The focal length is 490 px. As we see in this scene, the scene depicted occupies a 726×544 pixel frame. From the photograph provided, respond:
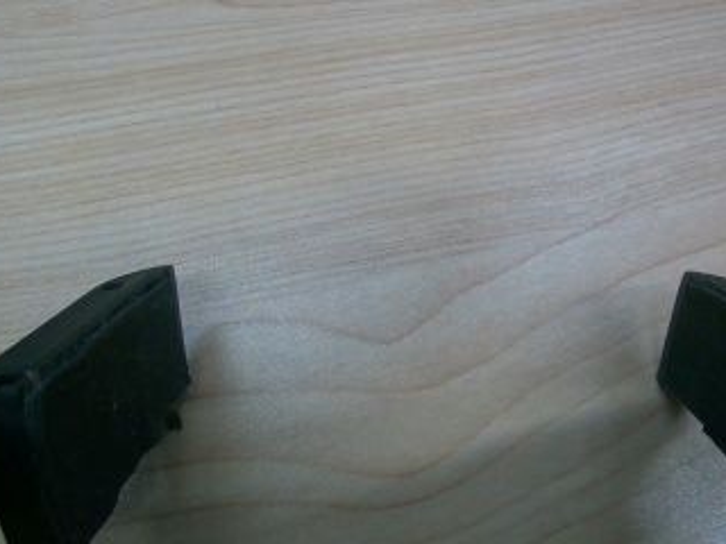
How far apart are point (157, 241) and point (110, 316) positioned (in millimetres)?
63

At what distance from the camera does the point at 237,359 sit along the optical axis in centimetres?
12.6

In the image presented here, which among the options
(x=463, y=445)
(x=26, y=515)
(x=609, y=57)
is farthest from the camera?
(x=609, y=57)

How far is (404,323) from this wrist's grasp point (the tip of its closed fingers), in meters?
0.02

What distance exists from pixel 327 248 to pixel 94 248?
6.2 centimetres

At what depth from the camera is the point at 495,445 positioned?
0.403ft

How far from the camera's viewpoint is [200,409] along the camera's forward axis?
0.403ft

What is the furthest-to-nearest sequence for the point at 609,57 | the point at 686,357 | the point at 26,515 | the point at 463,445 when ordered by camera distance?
1. the point at 609,57
2. the point at 463,445
3. the point at 686,357
4. the point at 26,515

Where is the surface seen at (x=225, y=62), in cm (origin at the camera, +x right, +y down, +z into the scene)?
(-4.1, -6.3, 14.8)

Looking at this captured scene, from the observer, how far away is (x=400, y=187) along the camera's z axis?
0.459ft

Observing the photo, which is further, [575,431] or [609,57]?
[609,57]

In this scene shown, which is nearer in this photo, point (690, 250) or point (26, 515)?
point (26, 515)

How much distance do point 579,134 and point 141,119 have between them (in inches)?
5.08

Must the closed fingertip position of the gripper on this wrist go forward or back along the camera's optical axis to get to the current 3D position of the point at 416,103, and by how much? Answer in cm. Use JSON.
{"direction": "forward", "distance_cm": 3.4}

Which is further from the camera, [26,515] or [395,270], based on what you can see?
[395,270]

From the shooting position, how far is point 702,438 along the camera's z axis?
0.13 m

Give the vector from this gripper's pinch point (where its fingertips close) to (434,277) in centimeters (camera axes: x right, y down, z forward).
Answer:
(0.7, -0.6, 2.0)

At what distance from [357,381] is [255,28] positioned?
0.11m

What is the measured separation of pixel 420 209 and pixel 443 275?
0.065ft

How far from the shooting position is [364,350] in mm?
128

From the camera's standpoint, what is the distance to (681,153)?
147mm

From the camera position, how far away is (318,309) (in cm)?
13.0

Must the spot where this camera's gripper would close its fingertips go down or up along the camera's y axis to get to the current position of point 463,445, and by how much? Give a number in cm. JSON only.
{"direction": "down", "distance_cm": 3.6}

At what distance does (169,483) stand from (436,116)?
0.12 meters

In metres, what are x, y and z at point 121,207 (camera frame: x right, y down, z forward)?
(-0.065, -0.018, 0.135)

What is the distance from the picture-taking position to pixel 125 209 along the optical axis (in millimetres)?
135

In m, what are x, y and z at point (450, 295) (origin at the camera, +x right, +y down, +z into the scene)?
(0.024, 0.006, 0.132)
